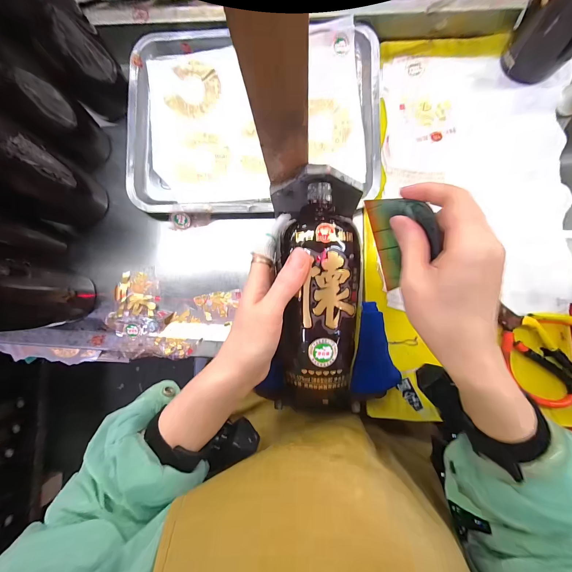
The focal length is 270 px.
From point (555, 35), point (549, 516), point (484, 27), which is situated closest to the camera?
point (549, 516)

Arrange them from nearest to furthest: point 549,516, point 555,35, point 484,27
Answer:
point 549,516 < point 555,35 < point 484,27

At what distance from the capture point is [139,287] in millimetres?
384

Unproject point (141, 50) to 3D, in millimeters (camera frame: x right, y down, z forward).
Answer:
(-207, -338, 387)

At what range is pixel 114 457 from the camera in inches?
8.93

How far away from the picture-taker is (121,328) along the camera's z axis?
1.219ft

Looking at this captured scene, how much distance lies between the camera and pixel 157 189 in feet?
1.277

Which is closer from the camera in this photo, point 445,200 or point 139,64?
point 445,200

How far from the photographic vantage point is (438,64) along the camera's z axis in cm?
37.7

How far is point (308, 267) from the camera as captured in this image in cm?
23.0

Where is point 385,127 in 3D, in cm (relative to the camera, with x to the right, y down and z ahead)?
(13.8, -22.1, 37.6)

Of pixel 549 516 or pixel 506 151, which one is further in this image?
pixel 506 151

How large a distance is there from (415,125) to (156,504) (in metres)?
0.524

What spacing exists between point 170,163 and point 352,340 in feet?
1.142

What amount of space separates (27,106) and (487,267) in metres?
0.503

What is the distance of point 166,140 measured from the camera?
392 mm

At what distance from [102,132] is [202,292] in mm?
288

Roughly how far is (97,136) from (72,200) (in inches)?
4.20

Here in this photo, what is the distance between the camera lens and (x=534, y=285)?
13.15 inches

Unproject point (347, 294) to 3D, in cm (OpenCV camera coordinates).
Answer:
(5.4, 0.7, 23.9)

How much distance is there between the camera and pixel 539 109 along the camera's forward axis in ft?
1.167

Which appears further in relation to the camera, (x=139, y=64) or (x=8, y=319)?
(x=139, y=64)

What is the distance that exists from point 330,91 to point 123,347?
18.28 inches
